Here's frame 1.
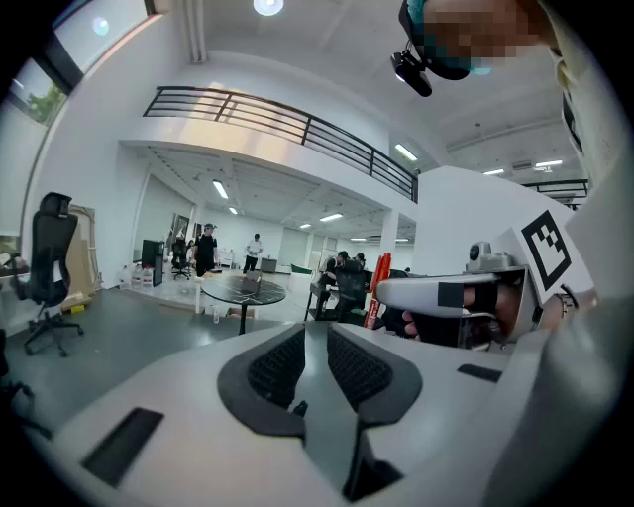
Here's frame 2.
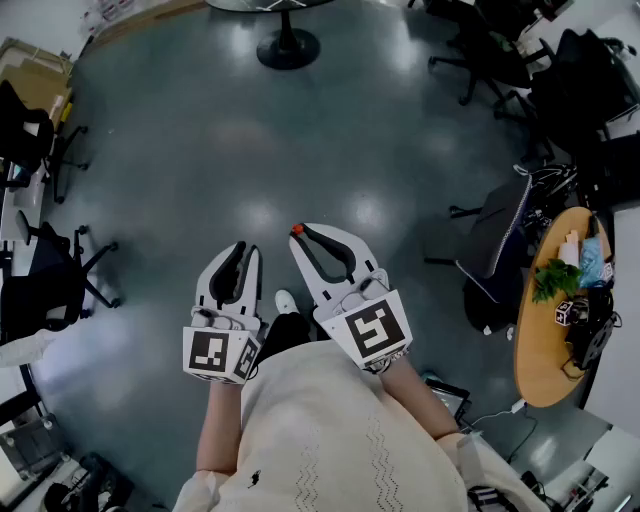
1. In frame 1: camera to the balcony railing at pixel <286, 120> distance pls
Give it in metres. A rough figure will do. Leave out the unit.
2.4
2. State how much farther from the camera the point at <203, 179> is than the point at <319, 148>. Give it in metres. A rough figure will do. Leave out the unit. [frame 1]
0.9
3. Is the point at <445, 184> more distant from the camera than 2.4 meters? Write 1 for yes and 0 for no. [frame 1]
1
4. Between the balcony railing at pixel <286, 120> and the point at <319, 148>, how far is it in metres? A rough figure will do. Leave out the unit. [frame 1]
0.9
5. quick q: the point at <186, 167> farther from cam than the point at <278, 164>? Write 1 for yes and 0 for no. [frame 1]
1
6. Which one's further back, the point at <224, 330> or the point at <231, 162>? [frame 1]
point at <231, 162>
